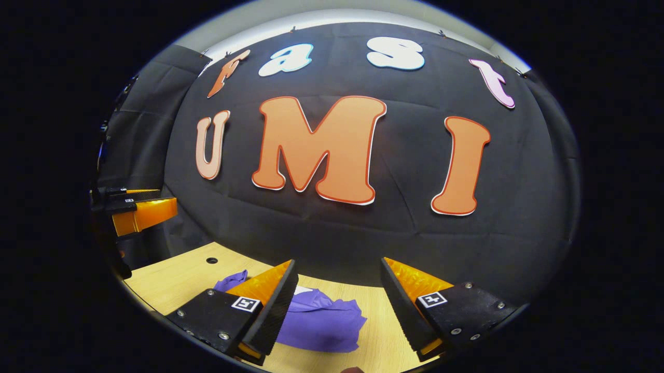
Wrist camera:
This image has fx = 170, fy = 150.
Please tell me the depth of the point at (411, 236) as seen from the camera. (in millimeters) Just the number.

408

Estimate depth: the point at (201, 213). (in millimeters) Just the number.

597

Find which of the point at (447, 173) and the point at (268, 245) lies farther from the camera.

point at (268, 245)

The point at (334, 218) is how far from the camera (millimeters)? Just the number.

441

